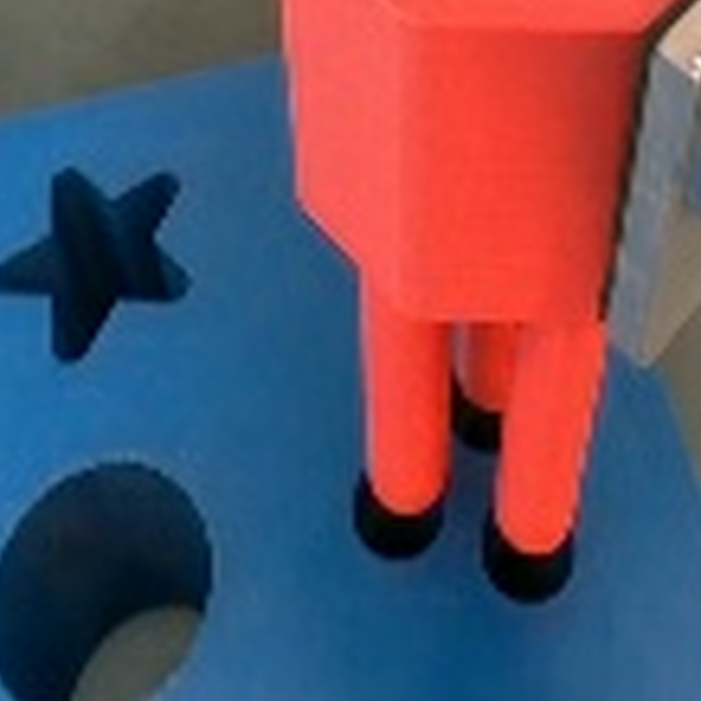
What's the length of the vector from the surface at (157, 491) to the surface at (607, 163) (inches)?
5.0in
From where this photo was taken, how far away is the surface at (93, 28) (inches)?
12.6in
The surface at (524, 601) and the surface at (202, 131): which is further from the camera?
The surface at (202, 131)
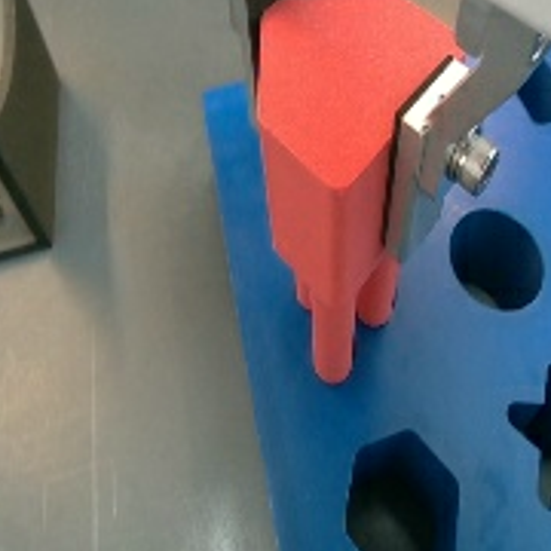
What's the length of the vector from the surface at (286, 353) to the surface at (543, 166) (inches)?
6.0in
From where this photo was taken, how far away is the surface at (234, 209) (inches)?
9.2in
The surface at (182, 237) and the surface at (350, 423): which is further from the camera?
The surface at (182, 237)
